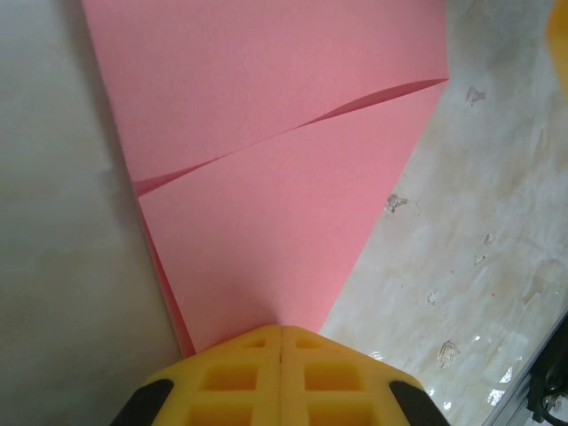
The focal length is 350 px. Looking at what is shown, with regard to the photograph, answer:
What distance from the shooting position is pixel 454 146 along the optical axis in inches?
4.88

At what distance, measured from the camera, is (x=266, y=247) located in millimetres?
84

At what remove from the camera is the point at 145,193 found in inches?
2.53

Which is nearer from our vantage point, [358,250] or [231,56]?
[231,56]

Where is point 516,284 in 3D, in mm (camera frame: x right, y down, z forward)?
(139, 40, 201)

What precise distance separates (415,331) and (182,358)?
10.0 centimetres

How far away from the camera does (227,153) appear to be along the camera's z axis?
2.84 inches

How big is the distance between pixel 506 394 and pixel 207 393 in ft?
0.886

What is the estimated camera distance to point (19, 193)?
0.053 metres

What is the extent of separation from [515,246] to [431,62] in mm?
128

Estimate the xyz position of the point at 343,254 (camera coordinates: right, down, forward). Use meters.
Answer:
(0.019, 0.011, 0.102)

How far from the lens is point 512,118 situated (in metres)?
0.146

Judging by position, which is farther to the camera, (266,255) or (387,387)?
(266,255)

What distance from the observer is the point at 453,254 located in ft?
0.471

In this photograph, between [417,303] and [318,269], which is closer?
[318,269]

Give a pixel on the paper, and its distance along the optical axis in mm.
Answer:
(267,177), 79 mm

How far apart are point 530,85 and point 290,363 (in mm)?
156

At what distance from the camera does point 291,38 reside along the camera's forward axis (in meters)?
0.075
